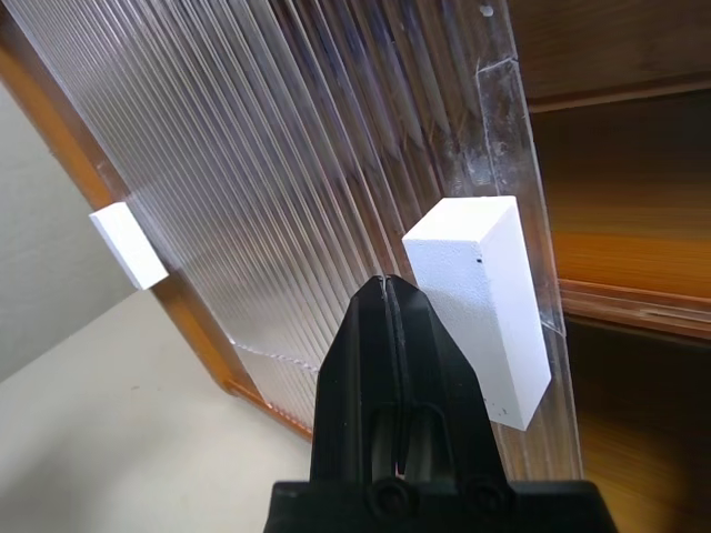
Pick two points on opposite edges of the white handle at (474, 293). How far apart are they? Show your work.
Actual size ≈ 5.8 cm
Endpoints: (455, 198), (500, 423)
Apparent size = √((500 - 455)² + (423 - 198)²) = 229 px
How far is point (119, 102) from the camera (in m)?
0.204
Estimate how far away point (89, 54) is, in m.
0.196
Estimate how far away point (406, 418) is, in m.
0.071
